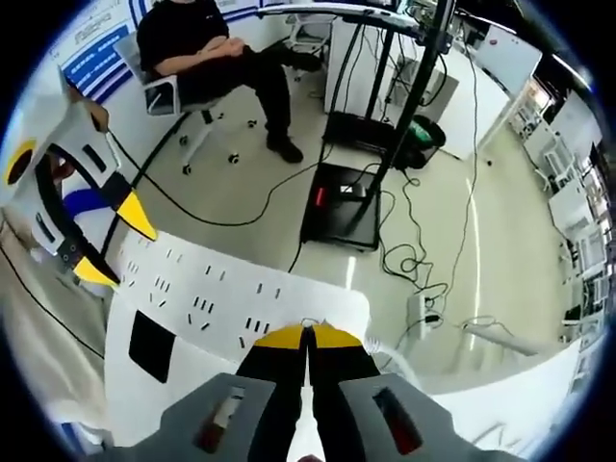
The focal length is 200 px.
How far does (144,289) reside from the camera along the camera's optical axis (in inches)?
4.79

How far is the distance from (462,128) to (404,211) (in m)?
0.84

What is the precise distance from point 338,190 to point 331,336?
0.96 m

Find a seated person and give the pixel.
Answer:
[217,52]

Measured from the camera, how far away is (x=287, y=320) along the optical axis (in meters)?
0.12

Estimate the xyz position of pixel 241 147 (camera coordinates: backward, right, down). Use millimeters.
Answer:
(-1199, -433, -568)

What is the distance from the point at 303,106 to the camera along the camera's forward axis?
4.590 feet

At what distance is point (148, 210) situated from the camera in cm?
102.5

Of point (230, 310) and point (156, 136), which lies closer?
point (230, 310)

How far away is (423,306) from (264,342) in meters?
0.87

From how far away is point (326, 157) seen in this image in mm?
1170

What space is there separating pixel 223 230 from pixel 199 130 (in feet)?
3.12

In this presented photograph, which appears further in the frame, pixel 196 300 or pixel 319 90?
pixel 319 90

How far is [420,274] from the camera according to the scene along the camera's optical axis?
885 mm

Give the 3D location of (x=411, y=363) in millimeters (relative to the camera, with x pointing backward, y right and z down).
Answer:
(-714, 488, 604)

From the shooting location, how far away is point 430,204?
3.436 feet

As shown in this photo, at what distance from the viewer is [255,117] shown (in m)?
1.33

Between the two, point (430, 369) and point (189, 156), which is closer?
point (430, 369)
